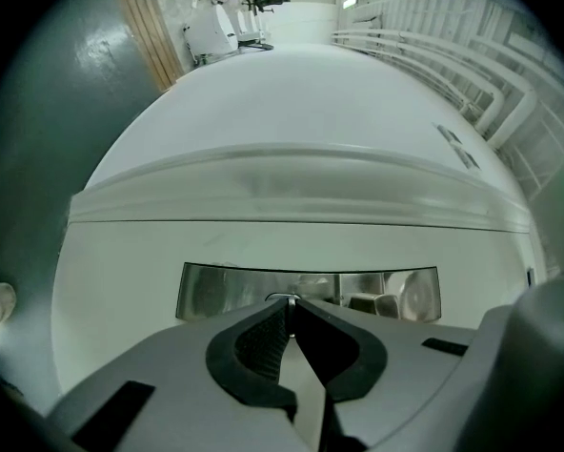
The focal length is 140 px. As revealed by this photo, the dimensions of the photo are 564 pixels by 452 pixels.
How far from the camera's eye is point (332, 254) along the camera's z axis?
156 millimetres

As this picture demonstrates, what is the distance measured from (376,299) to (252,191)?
17.6 centimetres

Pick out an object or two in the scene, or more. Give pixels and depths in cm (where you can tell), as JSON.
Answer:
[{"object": "key", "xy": [289, 305]}, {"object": "shiny metal lock plate", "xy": [224, 291], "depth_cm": 14.6}, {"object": "white door", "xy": [299, 244], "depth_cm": 16.4}]

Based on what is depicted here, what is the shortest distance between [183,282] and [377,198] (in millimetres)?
273

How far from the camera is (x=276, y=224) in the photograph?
0.18 metres

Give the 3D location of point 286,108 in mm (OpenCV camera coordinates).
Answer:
(6, -218, 226)

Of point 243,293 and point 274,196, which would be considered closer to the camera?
point 243,293

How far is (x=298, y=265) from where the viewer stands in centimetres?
15.3

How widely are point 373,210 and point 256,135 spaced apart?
205mm

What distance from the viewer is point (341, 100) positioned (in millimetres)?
225

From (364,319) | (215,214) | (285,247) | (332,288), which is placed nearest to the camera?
(364,319)

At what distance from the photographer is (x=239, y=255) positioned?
0.538ft

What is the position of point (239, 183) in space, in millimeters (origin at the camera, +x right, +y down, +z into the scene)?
(-57, -57, 187)

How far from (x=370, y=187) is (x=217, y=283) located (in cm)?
22.5

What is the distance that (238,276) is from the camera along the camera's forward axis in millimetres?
151

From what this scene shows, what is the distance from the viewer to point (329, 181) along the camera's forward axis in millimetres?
177

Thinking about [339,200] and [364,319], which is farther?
[339,200]

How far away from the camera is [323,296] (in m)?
0.13
